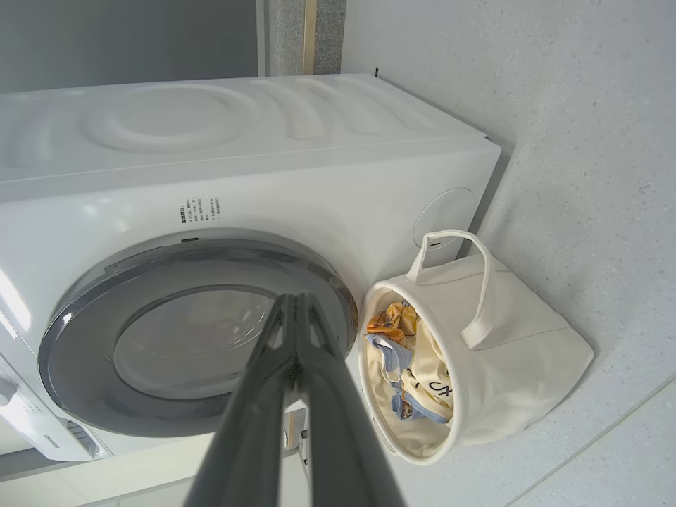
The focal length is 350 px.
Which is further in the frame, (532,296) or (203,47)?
(203,47)

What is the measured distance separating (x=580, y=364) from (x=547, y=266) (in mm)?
137

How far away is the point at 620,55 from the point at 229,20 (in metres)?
0.896

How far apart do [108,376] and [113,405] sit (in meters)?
0.067

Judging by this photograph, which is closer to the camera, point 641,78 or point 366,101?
point 641,78

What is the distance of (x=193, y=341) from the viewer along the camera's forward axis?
0.574 meters

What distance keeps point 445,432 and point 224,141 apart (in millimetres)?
583

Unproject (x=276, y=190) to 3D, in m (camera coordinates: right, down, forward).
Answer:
(-0.076, -0.077, 0.422)

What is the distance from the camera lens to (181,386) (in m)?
0.623

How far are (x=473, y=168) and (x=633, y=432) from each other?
0.381 m

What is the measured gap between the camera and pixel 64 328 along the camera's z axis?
391 millimetres

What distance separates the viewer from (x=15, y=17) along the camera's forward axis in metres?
0.719

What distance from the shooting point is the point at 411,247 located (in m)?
0.573

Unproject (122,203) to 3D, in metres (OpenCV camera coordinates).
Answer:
(-0.241, -0.056, 0.364)

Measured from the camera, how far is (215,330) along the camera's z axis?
0.580m

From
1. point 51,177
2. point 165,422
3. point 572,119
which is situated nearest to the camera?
point 51,177

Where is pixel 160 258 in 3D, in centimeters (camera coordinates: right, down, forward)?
(-20.6, 0.6, 38.3)

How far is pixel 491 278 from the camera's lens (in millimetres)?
431

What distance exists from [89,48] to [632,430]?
4.286 feet

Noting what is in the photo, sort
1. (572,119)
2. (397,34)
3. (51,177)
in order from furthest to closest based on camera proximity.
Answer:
(397,34), (572,119), (51,177)

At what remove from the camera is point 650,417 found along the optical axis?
1.400ft

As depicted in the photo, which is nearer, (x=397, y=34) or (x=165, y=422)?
(x=165, y=422)

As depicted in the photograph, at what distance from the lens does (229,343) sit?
2.045ft
